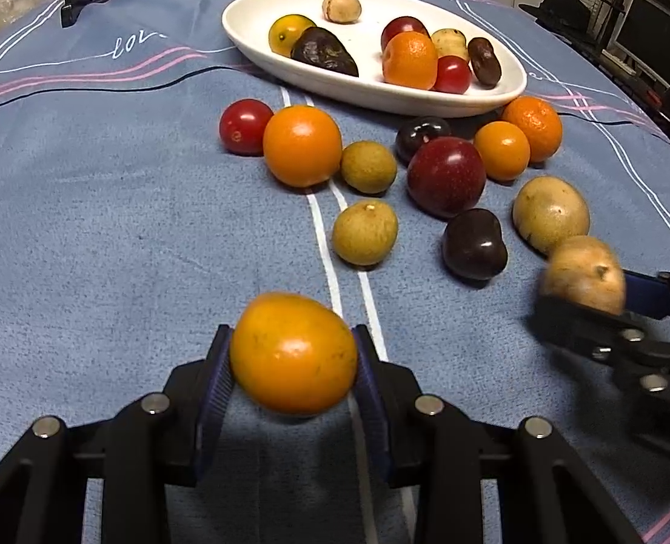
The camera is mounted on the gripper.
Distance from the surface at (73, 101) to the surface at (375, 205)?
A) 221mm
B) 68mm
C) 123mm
A) 221mm
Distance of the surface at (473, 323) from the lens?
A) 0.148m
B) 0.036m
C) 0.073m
A) 0.148m
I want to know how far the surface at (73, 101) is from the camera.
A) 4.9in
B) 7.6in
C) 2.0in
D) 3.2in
B) 7.6in
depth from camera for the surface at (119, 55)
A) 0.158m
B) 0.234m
B) 0.234m
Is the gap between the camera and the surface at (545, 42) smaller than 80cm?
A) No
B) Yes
B) Yes
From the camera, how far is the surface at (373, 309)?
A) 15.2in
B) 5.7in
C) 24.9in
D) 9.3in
B) 5.7in
